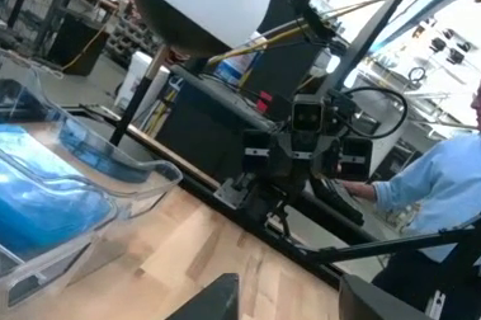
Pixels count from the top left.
**What forward advance puts the fingertips level with the blue case near 32,215 in cm? Reply in plain English.**
21.5 centimetres more.

**How should I move, left or right, to get my gripper in line with the blue case near 32,215? Reply in plain English.**
Confirmed: left.

